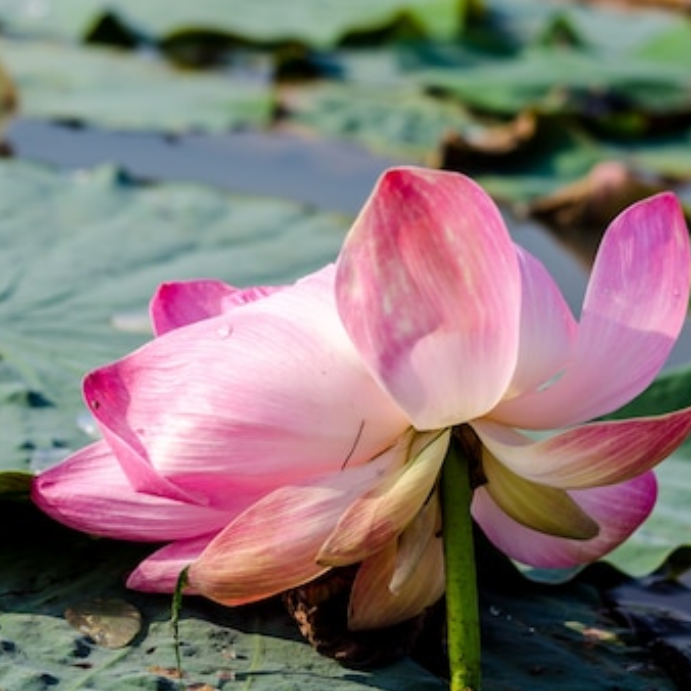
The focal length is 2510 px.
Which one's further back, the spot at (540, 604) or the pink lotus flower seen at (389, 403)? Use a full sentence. Measured from the camera, the farther of the spot at (540, 604) and the pink lotus flower seen at (389, 403) is the spot at (540, 604).
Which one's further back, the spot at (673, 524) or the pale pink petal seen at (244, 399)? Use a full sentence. Measured from the camera, the farther of the spot at (673, 524) and the pale pink petal seen at (244, 399) is the spot at (673, 524).
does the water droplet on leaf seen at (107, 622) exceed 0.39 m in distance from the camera yes
